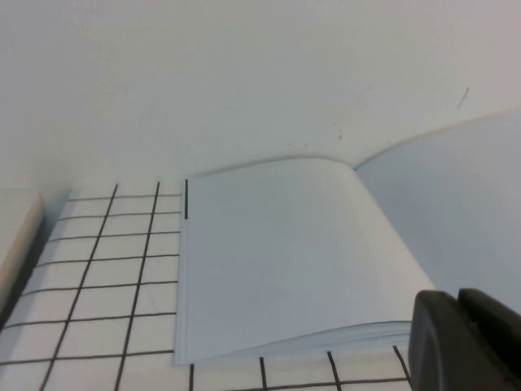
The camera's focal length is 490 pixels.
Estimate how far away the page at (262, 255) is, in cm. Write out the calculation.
Actual size ≈ 20.7 cm
Edge pixels: (184, 271), (394, 230)
Size in pixels = √((394 - 184)² + (271 - 230)²) = 214 px
Depth = focal length · actual size / size in pixels = 490 · 20.7 / 214 = 47.4 cm
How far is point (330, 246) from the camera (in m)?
0.442
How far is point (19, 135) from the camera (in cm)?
54.5
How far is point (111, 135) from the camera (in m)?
0.558
